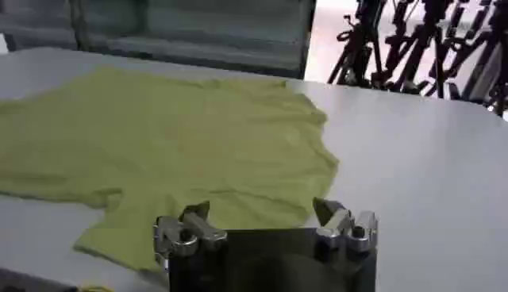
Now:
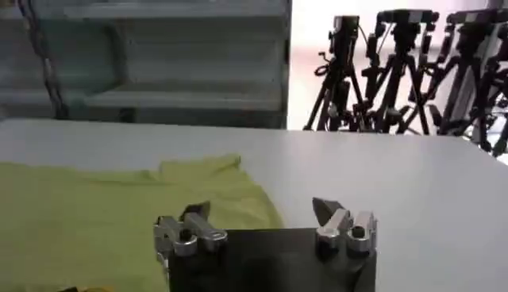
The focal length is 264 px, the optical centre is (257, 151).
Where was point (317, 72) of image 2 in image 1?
[340, 37]
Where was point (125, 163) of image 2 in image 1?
[156, 91]
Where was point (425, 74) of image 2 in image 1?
[451, 49]
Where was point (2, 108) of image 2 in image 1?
[25, 46]
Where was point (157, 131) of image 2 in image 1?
[183, 70]
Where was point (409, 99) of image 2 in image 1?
[430, 74]
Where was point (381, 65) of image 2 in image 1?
[406, 34]
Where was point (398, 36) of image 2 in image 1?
[429, 4]
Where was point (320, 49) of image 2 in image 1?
[345, 14]
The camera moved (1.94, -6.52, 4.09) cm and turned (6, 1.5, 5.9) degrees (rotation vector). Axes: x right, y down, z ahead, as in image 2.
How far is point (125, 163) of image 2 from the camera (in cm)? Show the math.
Match in image 1: (156, 91)
Lens distortion: small
With the camera's turn undone = (156, 91) rotated by (-6, -1.5, -5.9) degrees = (145, 130)
Shift in y = 130 − 163 = -33 px
Pixels from centre = 130 − 151 = -21 px
Depth = (focal length × move down − pixels from centre × move ahead) ÷ shift = (264 × (-6.52) − (-21) × 4.09) ÷ (-33) = (-1721.28 − (-85.89)) ÷ (-33) = -1635.39 ÷ (-33) = 49.6 cm
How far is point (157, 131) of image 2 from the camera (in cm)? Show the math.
Match in image 1: (183, 70)
Lens distortion: small
With the camera's turn undone = (183, 70) rotated by (-6, -1.5, -5.9) degrees = (171, 107)
Shift in y = 107 − 131 = -24 px
Pixels from centre = 107 − 151 = -44 px
Depth = (focal length × move down − pixels from centre × move ahead) ÷ shift = (264 × (-6.52) − (-44) × 4.09) ÷ (-24) = (-1721.28 − (-179.96)) ÷ (-24) = -1541.32 ÷ (-24) = 64.2 cm
